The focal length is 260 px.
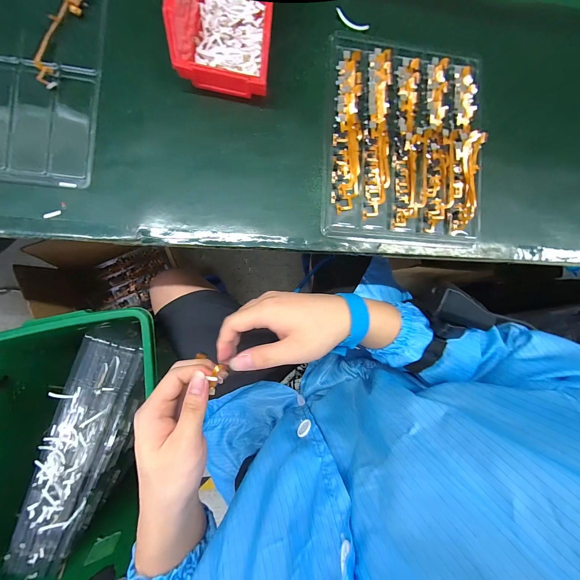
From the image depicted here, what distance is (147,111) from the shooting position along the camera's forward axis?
0.33 metres

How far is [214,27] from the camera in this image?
0.34 metres

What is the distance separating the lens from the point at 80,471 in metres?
0.46

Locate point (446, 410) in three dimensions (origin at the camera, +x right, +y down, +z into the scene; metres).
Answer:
(0.120, 0.093, 0.201)

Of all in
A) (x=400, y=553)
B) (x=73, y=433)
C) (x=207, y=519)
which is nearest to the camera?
(x=400, y=553)

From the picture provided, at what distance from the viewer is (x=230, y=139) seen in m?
0.34

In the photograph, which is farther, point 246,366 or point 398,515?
point 246,366

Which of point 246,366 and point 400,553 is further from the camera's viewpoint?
point 246,366

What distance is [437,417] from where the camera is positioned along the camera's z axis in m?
0.20

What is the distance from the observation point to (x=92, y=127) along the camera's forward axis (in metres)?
0.32

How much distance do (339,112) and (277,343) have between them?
31.4 centimetres

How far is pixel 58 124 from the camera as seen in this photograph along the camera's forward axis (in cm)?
31.1

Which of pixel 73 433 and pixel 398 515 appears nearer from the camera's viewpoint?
pixel 398 515

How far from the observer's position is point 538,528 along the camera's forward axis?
0.440ft

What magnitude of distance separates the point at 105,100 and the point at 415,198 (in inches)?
16.20

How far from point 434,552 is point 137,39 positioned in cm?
56.0

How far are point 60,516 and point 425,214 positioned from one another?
0.76m

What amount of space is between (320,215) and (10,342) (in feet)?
1.99

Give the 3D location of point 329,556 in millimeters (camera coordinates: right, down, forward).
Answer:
(26, 175, 172)

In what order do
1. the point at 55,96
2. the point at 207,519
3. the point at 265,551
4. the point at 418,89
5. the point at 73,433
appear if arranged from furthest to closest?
the point at 73,433, the point at 418,89, the point at 55,96, the point at 207,519, the point at 265,551

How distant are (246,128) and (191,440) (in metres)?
0.36

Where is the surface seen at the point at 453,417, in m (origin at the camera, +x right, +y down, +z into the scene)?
(0.122, 0.095, 0.195)

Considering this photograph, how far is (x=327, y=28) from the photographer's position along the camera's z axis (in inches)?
13.97
